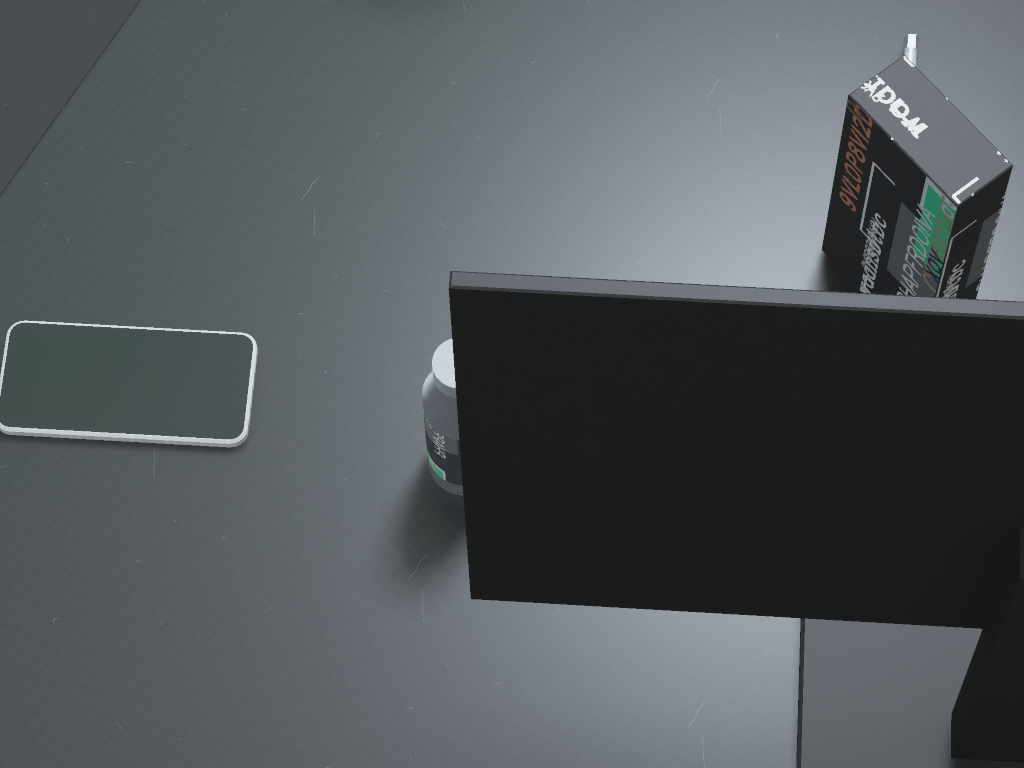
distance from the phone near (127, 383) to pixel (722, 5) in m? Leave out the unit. 0.43
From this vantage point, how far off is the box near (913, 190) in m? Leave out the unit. 1.63
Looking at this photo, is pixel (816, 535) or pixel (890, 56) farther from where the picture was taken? pixel (890, 56)
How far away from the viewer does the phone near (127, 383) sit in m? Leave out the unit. 1.75
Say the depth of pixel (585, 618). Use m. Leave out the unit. 1.69
